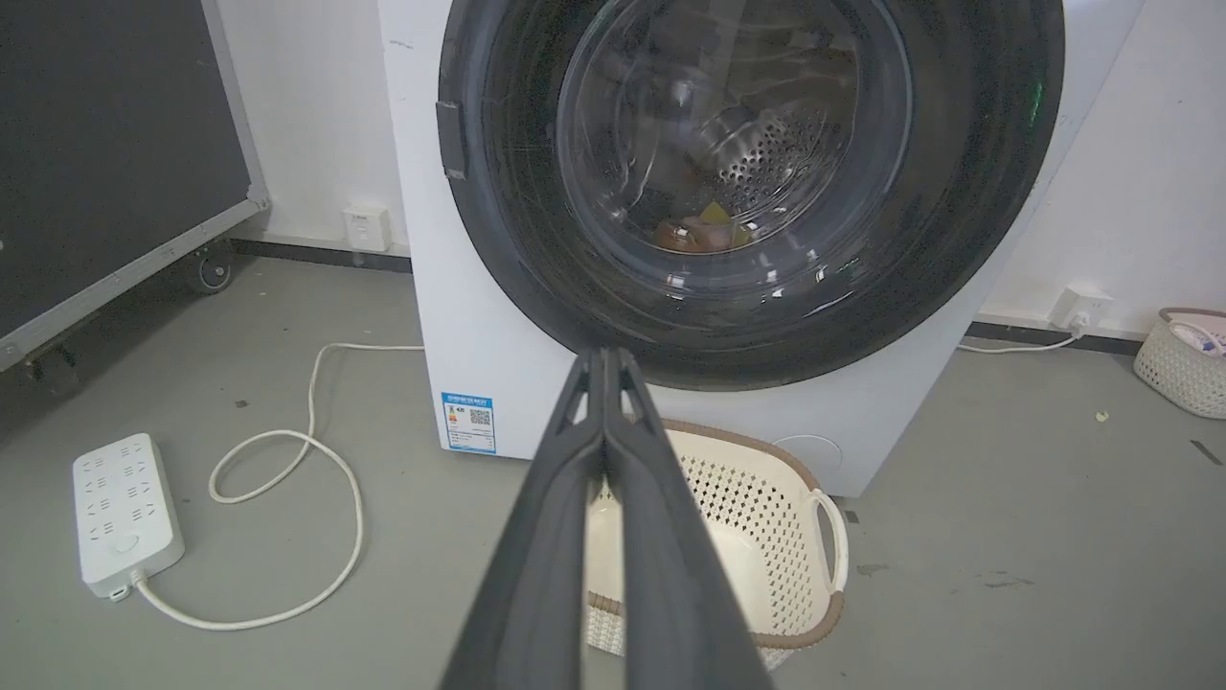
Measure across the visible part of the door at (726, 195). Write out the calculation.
Physical span ≈ 49.1 cm
Opposite edges: (454, 195), (1027, 195)
Apparent span = 1027 - 454 = 573 px
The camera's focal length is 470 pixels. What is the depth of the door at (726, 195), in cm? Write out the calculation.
Distance from the camera = focal length × physical span / apparent span = 470 × 49.1 / 573 = 40.3 cm
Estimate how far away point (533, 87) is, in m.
0.403
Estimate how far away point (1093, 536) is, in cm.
67.7
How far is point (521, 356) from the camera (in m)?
0.574
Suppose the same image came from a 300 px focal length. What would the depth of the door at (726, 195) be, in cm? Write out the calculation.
Distance from the camera = focal length × physical span / apparent span = 300 × 49.1 / 573 = 25.7 cm
